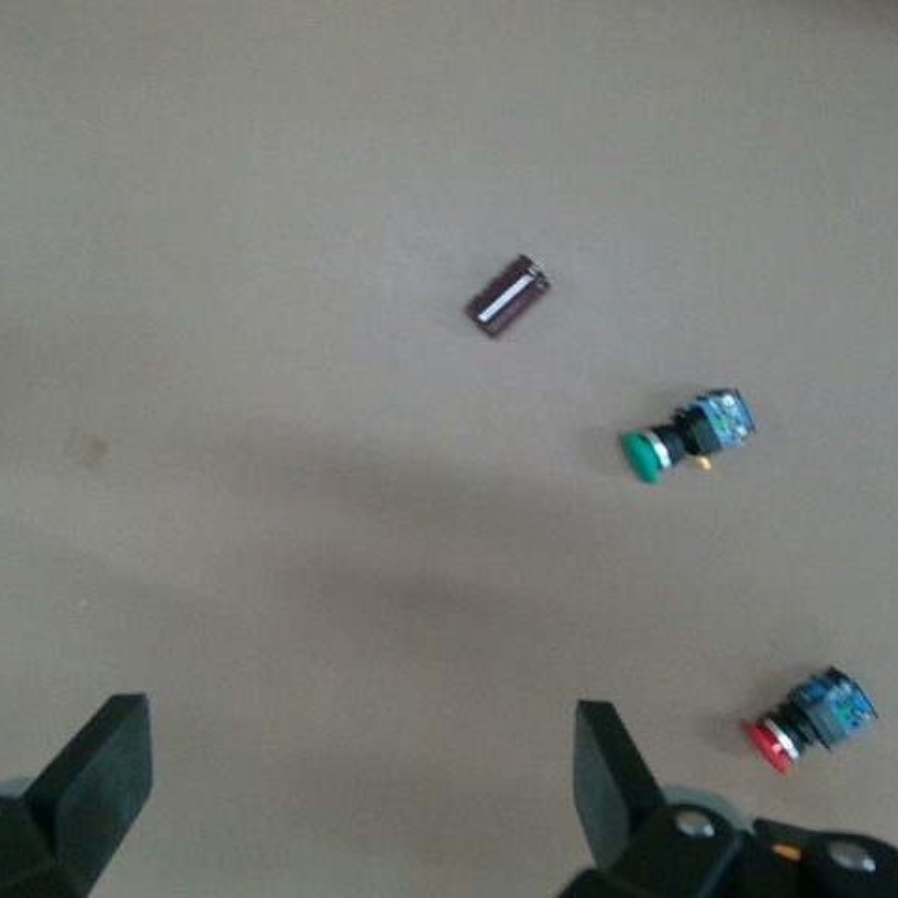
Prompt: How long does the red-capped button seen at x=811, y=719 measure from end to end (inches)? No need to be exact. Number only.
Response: 3

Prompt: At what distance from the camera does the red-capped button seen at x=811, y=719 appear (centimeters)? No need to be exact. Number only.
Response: 50

